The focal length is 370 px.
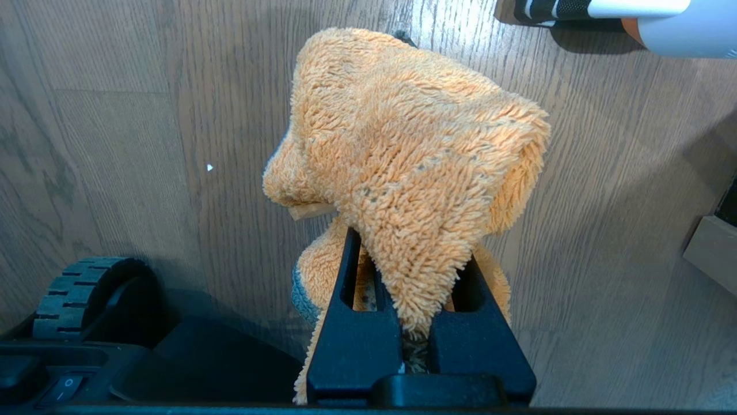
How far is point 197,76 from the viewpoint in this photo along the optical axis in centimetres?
38.7

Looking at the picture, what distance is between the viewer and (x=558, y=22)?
32.7 centimetres

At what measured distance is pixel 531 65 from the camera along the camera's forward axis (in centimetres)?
37.0

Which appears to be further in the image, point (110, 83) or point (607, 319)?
point (607, 319)

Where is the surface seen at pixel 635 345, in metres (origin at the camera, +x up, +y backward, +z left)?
(-0.189, -0.518, -0.373)

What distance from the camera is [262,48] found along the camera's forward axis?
1.222 ft

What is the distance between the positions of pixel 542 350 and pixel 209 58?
555 mm

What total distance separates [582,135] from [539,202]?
8.5 centimetres

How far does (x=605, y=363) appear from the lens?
53.2 cm

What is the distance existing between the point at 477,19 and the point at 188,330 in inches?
19.10

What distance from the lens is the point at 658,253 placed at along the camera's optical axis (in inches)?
18.02

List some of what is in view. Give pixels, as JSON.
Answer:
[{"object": "cloth", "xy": [415, 150]}]

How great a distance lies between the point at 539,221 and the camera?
0.441 metres

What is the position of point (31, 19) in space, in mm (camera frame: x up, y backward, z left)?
(188, -374, 334)

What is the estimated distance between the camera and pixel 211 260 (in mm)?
478

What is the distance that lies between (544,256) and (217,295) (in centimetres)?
42.4

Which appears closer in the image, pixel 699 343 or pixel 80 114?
pixel 80 114
